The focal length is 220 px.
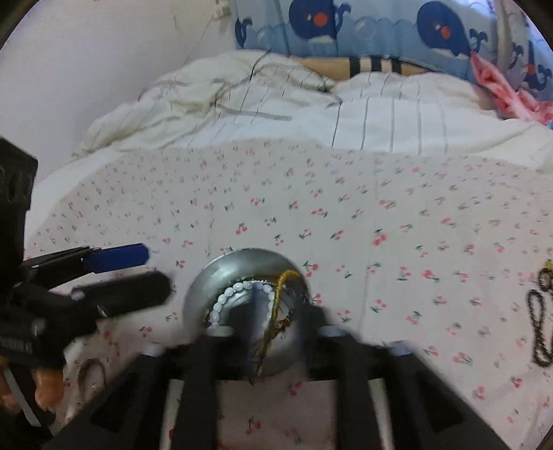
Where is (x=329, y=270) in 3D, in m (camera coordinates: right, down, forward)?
(0.049, 0.042, 0.199)

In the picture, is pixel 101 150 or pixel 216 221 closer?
pixel 216 221

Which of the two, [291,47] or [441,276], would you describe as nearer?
[441,276]

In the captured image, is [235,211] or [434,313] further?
[235,211]

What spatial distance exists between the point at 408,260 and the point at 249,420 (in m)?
0.20

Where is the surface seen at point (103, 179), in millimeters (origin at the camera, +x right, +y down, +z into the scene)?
(-394, -109, 386)

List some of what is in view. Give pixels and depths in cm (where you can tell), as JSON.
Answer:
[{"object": "bowl", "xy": [203, 286], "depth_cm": 16.7}, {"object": "black bead bracelet", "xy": [544, 318]}, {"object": "cord", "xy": [278, 294]}, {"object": "white beads", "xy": [230, 292]}]

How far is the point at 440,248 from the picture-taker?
7.17 inches

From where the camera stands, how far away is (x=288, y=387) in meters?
0.13

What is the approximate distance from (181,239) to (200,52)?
0.91 meters

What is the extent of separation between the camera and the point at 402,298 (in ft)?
0.53

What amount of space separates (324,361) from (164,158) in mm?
542

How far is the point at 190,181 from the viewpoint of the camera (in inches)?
14.54

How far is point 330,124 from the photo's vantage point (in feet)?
1.29

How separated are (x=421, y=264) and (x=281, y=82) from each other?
0.69 m

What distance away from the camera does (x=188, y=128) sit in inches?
22.68

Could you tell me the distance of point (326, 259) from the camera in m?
0.21

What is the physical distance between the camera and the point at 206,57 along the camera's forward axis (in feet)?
2.38
